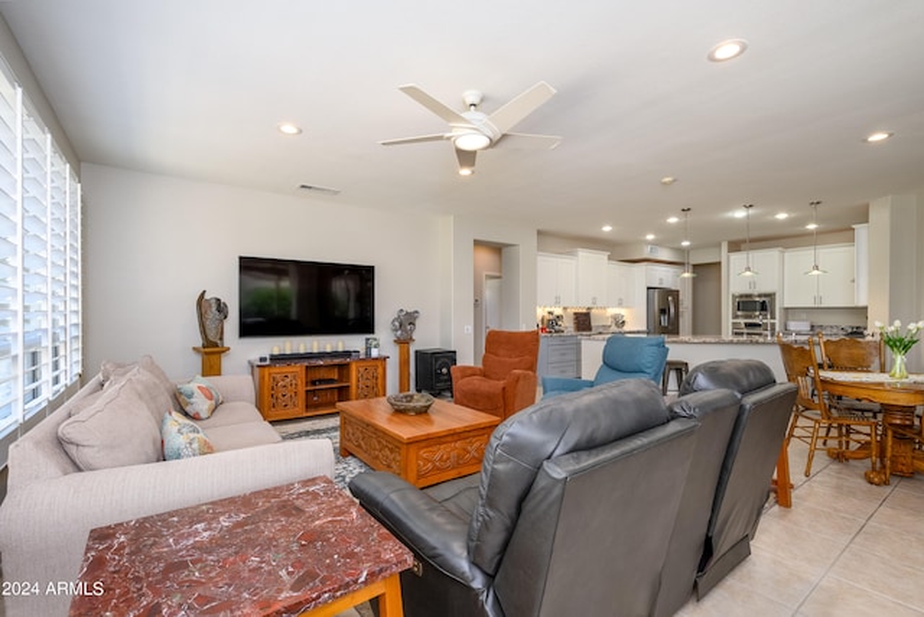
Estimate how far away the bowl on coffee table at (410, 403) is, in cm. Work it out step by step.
Endpoints: (386, 399), (434, 400)
True span ≈ 36.8 cm
Apparent span = √((434 - 386)² + (400 - 399)²) = 48 px
Focal length ≈ 430 px
Depth = focal length × true span / apparent span = 430 × 36.8 / 48 = 329.7 cm
